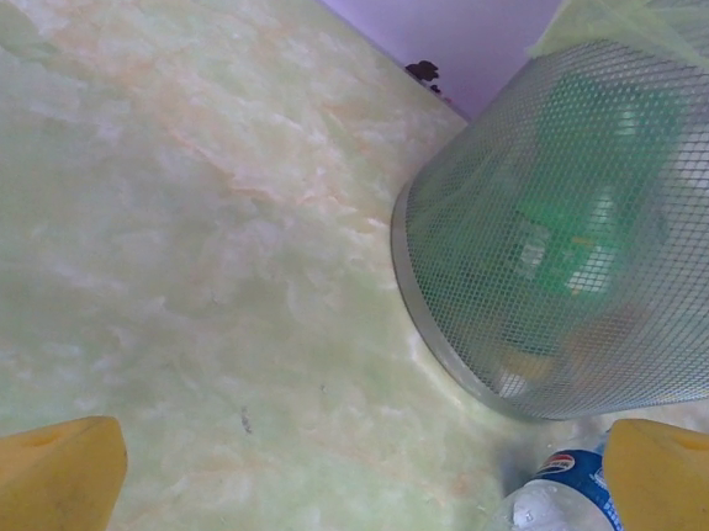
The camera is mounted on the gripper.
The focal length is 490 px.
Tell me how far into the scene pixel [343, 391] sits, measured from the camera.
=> 25.9 cm
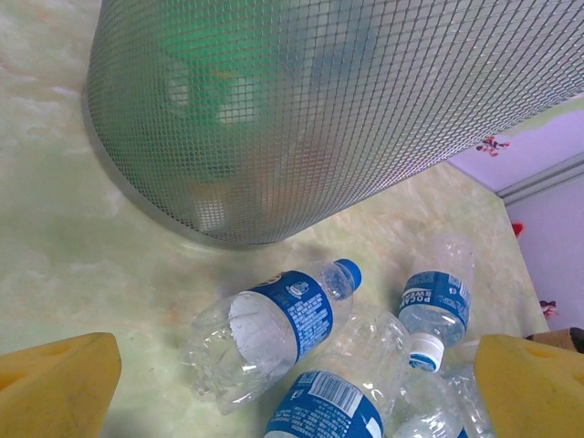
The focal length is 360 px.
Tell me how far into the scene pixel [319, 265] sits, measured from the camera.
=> 26.5 cm
